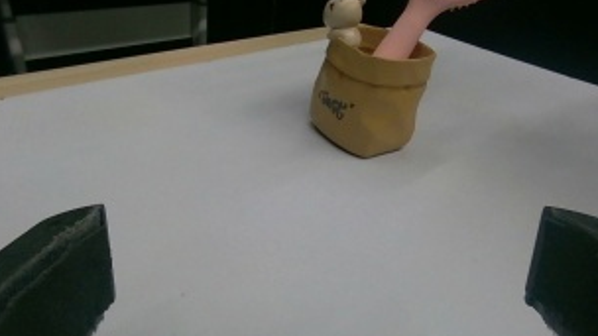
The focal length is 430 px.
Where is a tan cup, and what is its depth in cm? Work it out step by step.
Pixel: (368, 89)
Edges: (316, 77), (417, 105)
Size in the image = √((417 - 316)² + (105 - 77)²) = 105 px
True size ≈ 7.8 cm
Distance = focal length × true size / size in the image = 430 × 7.8 / 105 = 31.9 cm
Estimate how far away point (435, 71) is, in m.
0.519
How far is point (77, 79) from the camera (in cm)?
43.7
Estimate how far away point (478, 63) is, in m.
0.562
